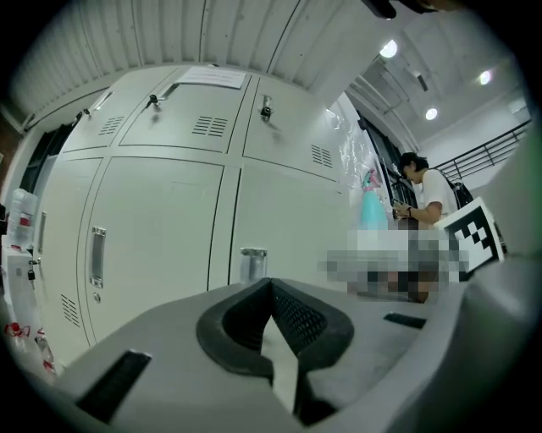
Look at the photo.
| deeper object, pixel x=367, y=112 vs pixel x=299, y=139 | Pixel x=367, y=112. |
| foreground pick, pixel x=268, y=260 vs pixel x=314, y=132 | Pixel x=268, y=260. |
| lens-to-pixel x=264, y=162 distance | 25.2cm. |
| pixel x=235, y=180 depth estimate | 22.3cm. |
